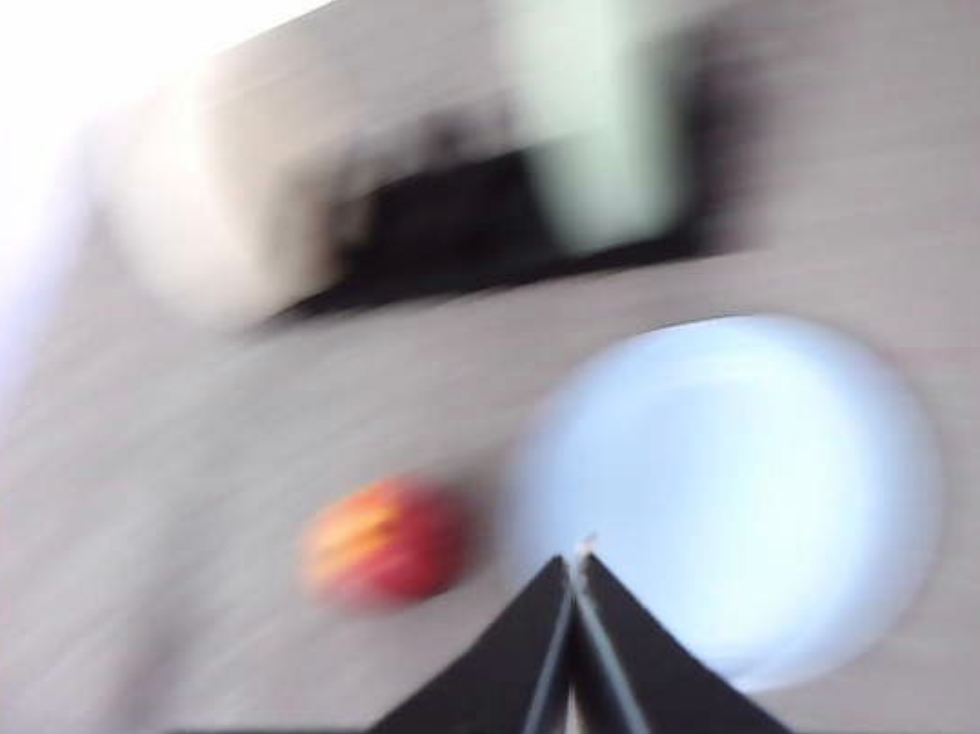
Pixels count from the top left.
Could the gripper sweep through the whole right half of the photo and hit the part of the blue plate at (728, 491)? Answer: Yes
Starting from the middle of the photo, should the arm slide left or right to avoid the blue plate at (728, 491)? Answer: Left
